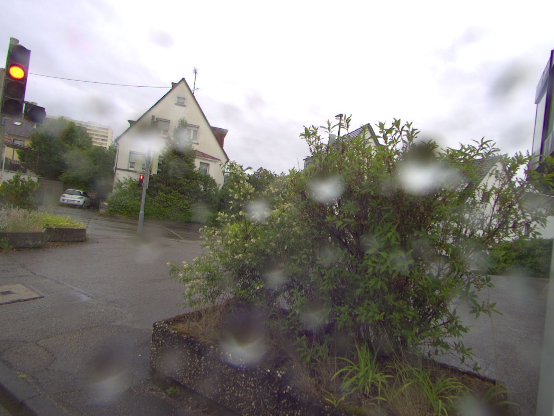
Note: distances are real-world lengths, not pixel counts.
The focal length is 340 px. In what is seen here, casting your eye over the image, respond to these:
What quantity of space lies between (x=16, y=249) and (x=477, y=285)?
26.4ft

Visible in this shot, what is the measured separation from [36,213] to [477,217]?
9.24 meters

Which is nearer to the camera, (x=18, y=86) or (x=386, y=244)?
(x=386, y=244)

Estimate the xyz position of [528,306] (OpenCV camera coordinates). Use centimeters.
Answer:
(488, 185, 642)

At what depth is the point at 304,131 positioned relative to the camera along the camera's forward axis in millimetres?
2591

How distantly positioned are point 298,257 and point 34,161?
4269 cm

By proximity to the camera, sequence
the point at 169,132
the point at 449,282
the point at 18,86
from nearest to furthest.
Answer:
the point at 449,282
the point at 18,86
the point at 169,132

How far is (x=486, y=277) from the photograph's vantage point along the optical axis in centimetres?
217

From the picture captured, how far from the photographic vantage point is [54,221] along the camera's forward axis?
843 centimetres

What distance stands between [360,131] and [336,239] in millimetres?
764

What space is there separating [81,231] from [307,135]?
813 centimetres

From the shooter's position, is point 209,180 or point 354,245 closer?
point 354,245

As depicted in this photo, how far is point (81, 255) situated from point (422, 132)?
284 inches

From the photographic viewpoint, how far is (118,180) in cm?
2481

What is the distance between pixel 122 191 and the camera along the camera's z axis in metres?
24.2

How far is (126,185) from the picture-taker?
26.7 meters

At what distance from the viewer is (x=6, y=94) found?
17.9 feet

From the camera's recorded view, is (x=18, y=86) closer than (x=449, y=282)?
No

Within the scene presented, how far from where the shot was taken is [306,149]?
2.81m

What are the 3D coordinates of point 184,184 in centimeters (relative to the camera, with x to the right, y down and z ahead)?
(-666, -162, 2487)

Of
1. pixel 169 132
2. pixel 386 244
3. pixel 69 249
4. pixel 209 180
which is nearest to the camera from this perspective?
pixel 386 244

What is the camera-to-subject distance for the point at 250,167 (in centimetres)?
4052

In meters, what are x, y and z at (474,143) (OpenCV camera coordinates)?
(1.42, -0.45, 2.43)
